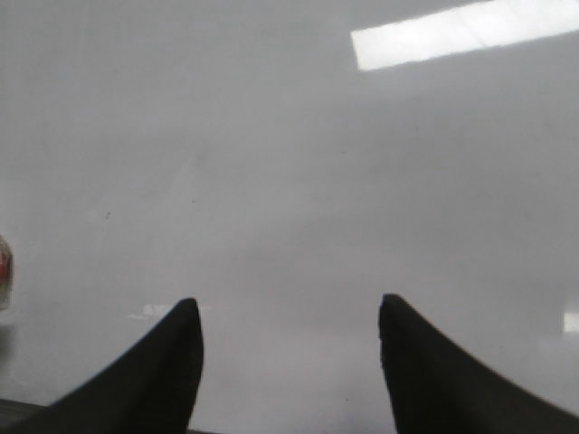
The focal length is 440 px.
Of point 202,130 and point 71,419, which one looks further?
point 202,130

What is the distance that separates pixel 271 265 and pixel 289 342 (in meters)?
0.04

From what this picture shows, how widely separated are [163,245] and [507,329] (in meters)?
0.18

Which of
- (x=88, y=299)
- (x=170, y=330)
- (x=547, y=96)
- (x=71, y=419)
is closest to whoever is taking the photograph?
(x=71, y=419)

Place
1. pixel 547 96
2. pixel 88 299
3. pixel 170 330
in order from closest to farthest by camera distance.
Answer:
1. pixel 170 330
2. pixel 547 96
3. pixel 88 299

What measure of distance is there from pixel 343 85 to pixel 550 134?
0.10 metres

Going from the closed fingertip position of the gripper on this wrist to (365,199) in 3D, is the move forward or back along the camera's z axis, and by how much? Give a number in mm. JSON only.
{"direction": "forward", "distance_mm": 100}

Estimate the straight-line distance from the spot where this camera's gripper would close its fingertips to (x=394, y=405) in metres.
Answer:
0.03

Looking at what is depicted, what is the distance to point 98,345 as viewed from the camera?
0.901 feet

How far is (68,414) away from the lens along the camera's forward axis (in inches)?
2.57

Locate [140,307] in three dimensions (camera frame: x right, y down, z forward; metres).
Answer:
(-0.091, 0.060, 0.265)

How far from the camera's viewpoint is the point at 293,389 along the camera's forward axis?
9.04 inches

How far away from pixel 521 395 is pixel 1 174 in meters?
0.34

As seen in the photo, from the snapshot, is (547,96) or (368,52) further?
(368,52)

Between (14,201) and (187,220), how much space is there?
13.8 cm

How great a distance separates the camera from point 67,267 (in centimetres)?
28.6

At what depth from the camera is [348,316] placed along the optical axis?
0.22m

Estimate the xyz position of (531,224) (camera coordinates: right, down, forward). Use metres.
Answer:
(0.103, 0.007, 0.192)

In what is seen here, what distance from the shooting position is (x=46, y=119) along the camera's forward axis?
11.57 inches

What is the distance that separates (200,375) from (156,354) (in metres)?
0.03

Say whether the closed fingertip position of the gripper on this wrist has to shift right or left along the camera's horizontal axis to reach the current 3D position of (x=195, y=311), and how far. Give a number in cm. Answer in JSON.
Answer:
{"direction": "left", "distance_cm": 2.4}

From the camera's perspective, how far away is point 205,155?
0.823 feet

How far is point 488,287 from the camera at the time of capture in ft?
0.65

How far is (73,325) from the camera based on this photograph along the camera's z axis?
28.2 cm

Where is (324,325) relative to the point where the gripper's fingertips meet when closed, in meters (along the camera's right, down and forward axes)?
(0.015, 0.028, 0.107)

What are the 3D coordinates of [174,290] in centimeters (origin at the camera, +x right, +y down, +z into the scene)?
(-6.9, 4.8, 25.7)

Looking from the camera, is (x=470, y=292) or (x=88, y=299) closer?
(x=470, y=292)
